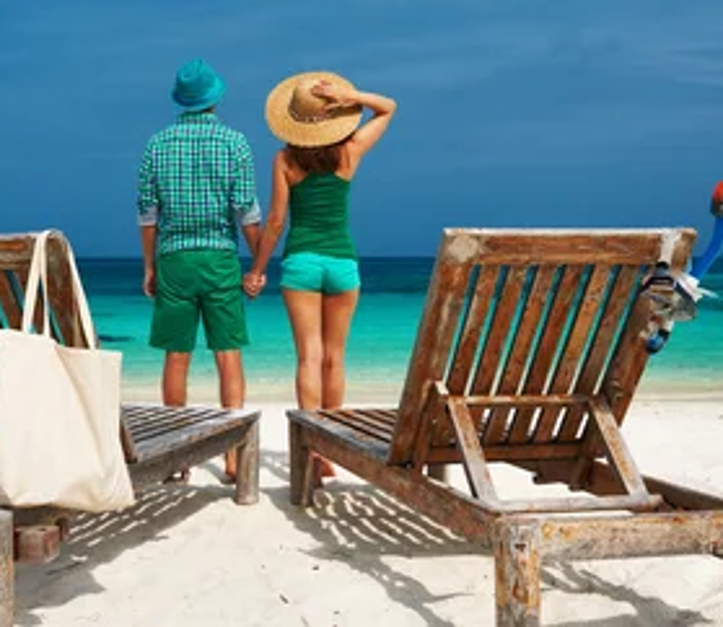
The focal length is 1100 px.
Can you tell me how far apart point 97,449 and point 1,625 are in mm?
671

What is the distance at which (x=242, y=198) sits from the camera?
20.4 ft

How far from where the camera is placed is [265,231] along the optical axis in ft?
20.3

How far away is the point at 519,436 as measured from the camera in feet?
15.2

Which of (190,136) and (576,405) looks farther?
(190,136)

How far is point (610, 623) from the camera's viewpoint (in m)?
4.17

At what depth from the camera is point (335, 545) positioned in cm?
527

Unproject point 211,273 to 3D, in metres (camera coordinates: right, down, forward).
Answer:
(-0.85, -0.22, 6.19)

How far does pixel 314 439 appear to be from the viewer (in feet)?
18.1

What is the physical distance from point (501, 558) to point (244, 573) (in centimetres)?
158

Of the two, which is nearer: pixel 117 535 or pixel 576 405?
pixel 576 405

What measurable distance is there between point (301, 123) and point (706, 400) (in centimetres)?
963

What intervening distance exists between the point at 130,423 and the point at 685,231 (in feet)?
8.66

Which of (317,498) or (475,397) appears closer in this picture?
(475,397)

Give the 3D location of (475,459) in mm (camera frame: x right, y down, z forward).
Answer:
(418, 547, 4141)

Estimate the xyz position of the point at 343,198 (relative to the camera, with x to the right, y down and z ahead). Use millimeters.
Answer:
(-109, -624, 6137)

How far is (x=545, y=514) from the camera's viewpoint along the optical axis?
3912mm

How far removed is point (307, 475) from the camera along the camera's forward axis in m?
6.01

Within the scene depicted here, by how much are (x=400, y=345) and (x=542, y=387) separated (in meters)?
19.9

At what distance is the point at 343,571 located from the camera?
4795 mm

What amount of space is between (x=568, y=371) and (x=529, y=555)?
111 cm
